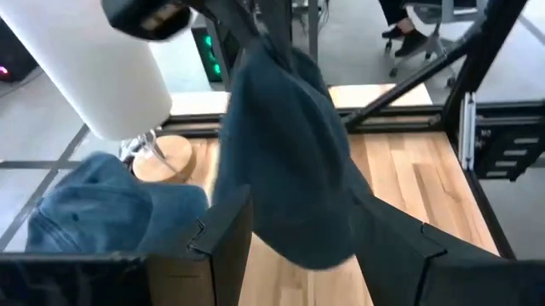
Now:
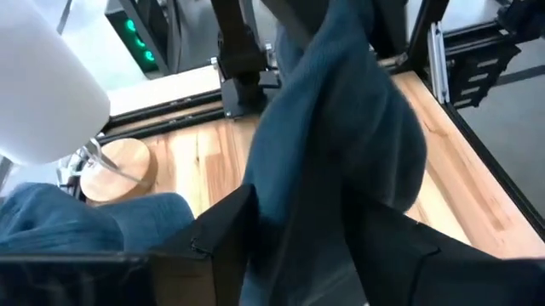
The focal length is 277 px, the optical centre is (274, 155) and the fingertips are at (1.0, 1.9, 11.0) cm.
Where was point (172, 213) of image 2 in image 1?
[194, 202]
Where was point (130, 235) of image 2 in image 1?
[158, 208]
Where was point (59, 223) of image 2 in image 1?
[113, 185]
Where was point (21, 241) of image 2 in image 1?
[87, 190]
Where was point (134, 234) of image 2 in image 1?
[162, 209]
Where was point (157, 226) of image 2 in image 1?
[180, 208]
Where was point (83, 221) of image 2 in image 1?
[129, 188]
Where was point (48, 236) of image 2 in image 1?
[104, 192]
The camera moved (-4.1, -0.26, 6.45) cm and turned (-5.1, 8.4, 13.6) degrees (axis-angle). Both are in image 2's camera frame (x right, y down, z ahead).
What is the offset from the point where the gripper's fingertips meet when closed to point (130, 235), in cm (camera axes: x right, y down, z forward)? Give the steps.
Match in image 1: (158, 208)
Lens distortion: small
Corrected for the turn = (158, 208) rotated by (5.1, -8.4, -13.6) degrees = (124, 218)
Parallax in y = 218 − 235 = -17 px
Pixels from centre = 218 − 155 = 63 px
Depth = (focal length × move down − pixels from centre × move ahead) / parallax = (277 × (-0.26) − 63 × 6.45) / (-17) = (-72.02 − 406.35) / (-17) = -478.37 / (-17) = 28.1 cm
Right of the camera = (x − centre x) × depth / focal length = (130 − 274) × 28.1 / 277 = -14.6 cm
Down from the camera = (y − centre y) × depth / focal length = (235 − 155) × 28.1 / 277 = 8.1 cm
From the fingertips = (right, down, depth) − fingertips = (-14.6, 8.1, 28.1) − (1.0, 1.9, 11.0) = (-15.6, 6.2, 17.1) cm
Between the fingers? no
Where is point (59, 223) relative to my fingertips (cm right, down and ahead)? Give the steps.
Match in image 1: (113, 185)
Lens distortion: small
Corrected for the turn = (113, 185) rotated by (5.1, -8.4, -13.6) degrees = (66, 207)
Parallax in y = 207 − 223 = -16 px
Pixels from centre = 207 − 155 = 52 px
Depth = (focal length × move down − pixels from centre × move ahead) / parallax = (277 × (-0.26) − 52 × 6.45) / (-16) = (-72.02 − 335.4) / (-16) = -407.42 / (-16) = 25.5 cm
Right of the camera ≈ -20.2 cm
Down from the camera ≈ 6.3 cm
From the fingertips = (right, down, depth) − fingertips = (-20.2, 6.3, 25.5) − (1.0, 1.9, 11.0) = (-21.2, 4.4, 14.5) cm
Between the fingers? no
